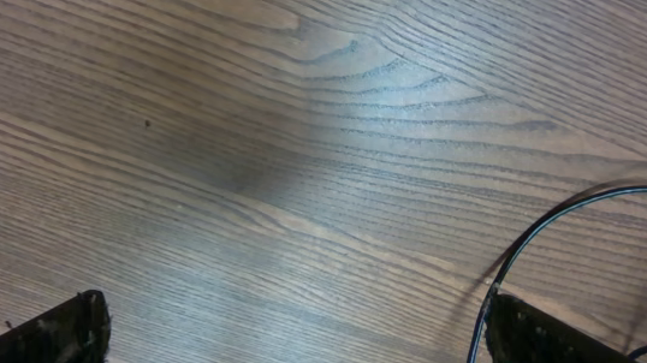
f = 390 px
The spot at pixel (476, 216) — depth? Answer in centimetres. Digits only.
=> 28.6
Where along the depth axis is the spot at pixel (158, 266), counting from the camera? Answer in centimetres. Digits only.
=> 27.5
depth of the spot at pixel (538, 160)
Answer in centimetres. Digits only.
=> 27.8
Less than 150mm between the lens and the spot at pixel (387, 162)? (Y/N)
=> N
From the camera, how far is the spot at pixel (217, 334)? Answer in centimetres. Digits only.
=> 29.5
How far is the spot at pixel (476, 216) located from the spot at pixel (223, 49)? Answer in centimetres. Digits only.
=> 20.8
